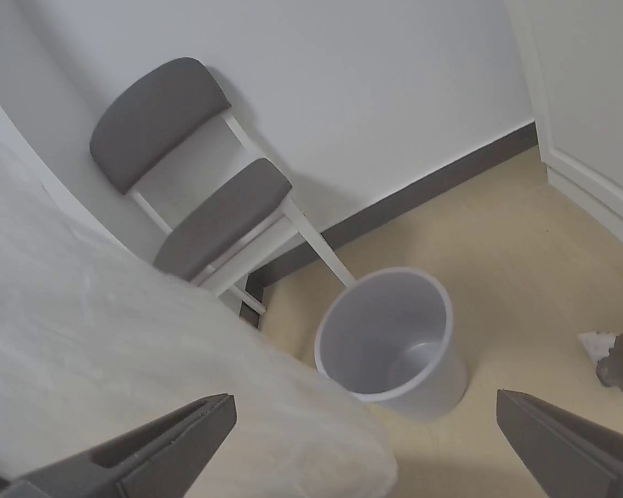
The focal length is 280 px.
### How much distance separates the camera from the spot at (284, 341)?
87.5 centimetres

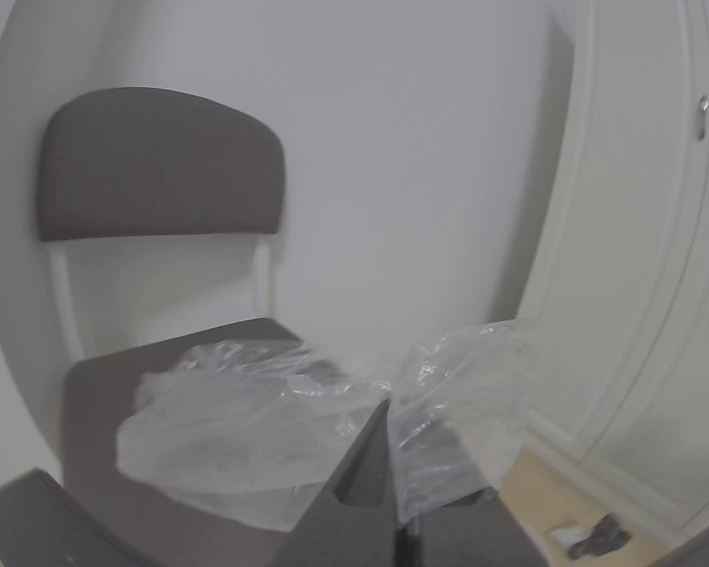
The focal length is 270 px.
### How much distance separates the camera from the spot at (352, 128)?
51.5 centimetres

